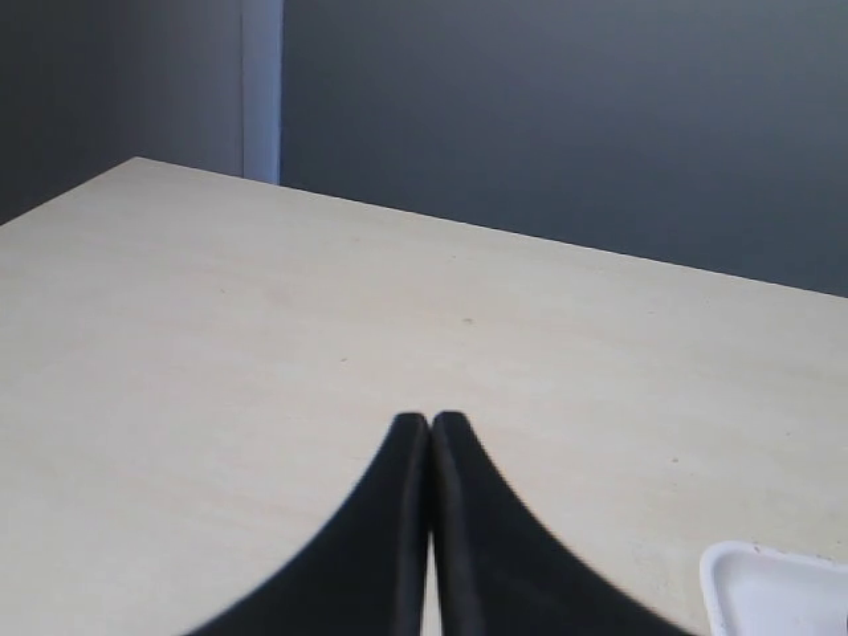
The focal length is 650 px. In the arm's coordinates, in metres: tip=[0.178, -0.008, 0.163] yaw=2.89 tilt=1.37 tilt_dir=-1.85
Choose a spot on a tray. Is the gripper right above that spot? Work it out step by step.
Tray: pixel (782, 598)
Spot straight below the gripper: below the image
Gap right in the image: about 0.217 m
Gap up in the image: about 0.116 m
Image right, in the arm's axes = (cos(yaw), sin(yaw)) = (cos(2.89), sin(2.89)) = (-0.969, 0.249)
Image up, in the arm's axes = (-sin(yaw), cos(yaw)) = (-0.249, -0.969)
Move = gap right * image right + gap up * image up = 0.217 * (-0.969, 0.249) + 0.116 * (-0.249, -0.969) = (-0.239, -0.058) m
Goal = tip + move = (0.178, -0.008) + (-0.239, -0.058) = (-0.061, -0.066) m
Distance to move = sqrt((-0.239)^2 + (-0.058)^2) = 0.246 m
Lined up (within 0.02 m)? 0.246 >= 0.02, so no
